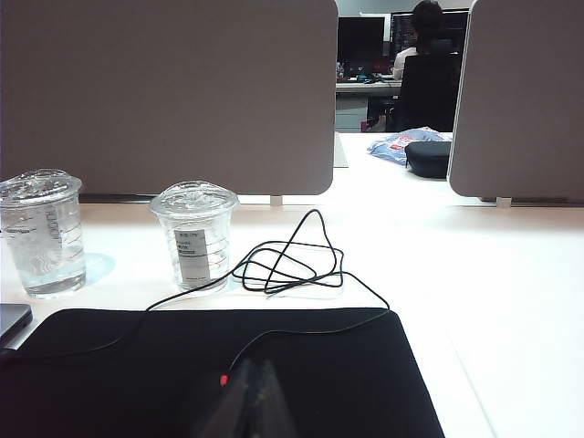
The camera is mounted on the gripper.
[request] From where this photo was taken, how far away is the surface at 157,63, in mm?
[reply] 657 millimeters
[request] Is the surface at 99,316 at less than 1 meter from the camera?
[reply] Yep
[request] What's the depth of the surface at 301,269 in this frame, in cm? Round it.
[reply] 53 centimeters
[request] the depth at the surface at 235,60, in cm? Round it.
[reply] 65 centimeters
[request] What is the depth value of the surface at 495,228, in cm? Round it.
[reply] 66 centimeters
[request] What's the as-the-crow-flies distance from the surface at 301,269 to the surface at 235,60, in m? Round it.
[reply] 0.35 meters
